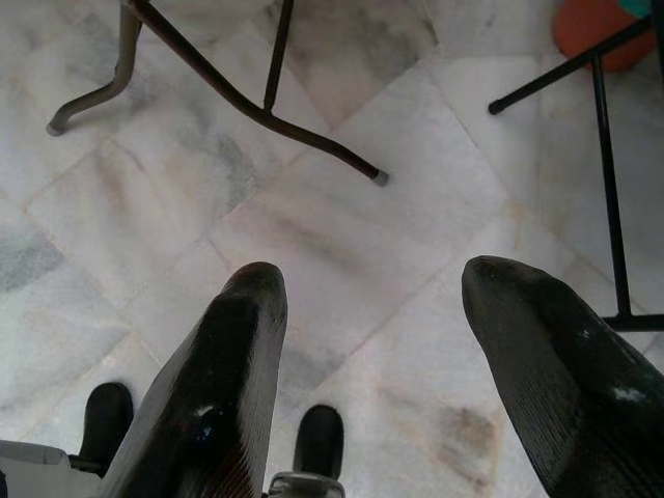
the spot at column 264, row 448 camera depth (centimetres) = 7.6
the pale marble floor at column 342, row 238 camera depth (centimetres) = 72.3
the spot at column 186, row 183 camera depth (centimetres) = 75.4
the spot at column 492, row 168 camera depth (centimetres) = 76.1
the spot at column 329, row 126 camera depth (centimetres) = 78.8
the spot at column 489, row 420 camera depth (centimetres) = 64.6
